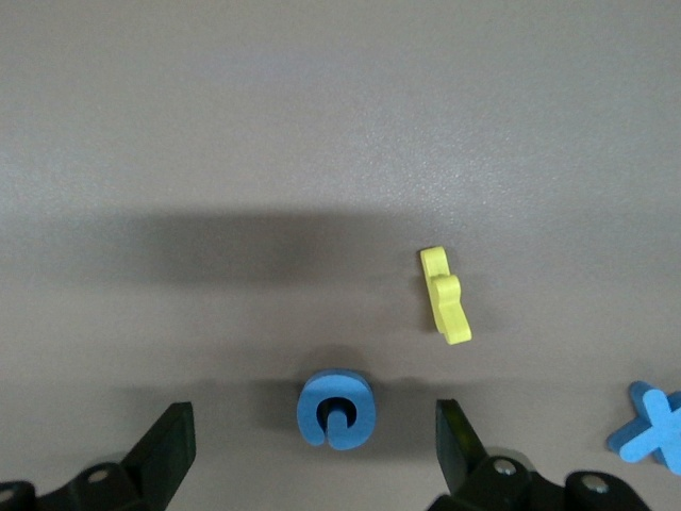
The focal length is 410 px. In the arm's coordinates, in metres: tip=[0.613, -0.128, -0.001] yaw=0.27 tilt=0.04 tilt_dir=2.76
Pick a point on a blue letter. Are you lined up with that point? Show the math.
Blue letter: pixel (335, 410)
Going straight down, the gripper lands at: (315, 407)
Offset right in the picture ≈ 0.008 m
Offset up in the picture ≈ -0.001 m
Picture right, in the arm's axes = (cos(yaw), sin(yaw)) = (cos(0.27), sin(0.27)) = (0.964, 0.267)
Picture up, in the arm's axes = (-sin(yaw), cos(yaw)) = (-0.267, 0.964)
Move = offset right × picture right + offset up × picture up = 0.008 × (0.964, 0.267) + (-0.001) × (-0.267, 0.964) = (0.008, 0.001) m
Goal = tip + move = (0.613, -0.128) + (0.008, 0.001) = (0.621, -0.127) m
Distance to move = √(0.008² + 0.001²) = 0.008 m
Lined up (within 0.02 m)? 0.008 < 0.02, so yes
